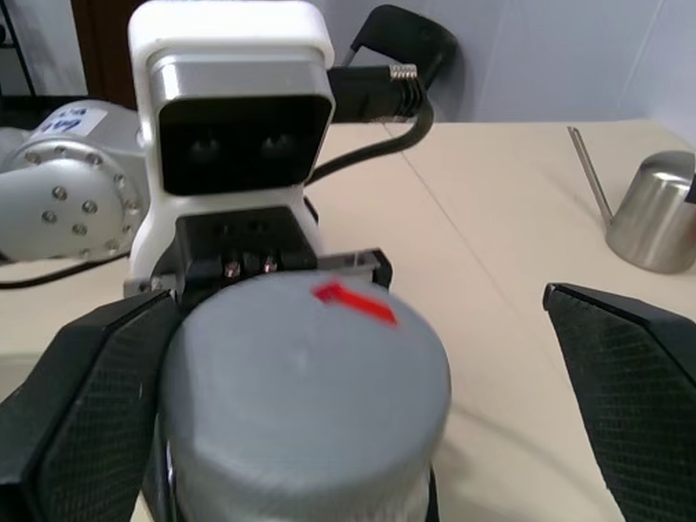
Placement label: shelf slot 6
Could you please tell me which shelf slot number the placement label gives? Slot 6.
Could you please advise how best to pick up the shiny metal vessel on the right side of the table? Grip it gently and keep it upright.
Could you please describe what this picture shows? A close-up view from between two black gripper fingers shows a round grey-topped object with a red mark, with robotic equipment behind it and a metal pitcher on a pale table.
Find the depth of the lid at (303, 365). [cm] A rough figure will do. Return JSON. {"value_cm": 9}
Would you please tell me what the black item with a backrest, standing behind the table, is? A chair.
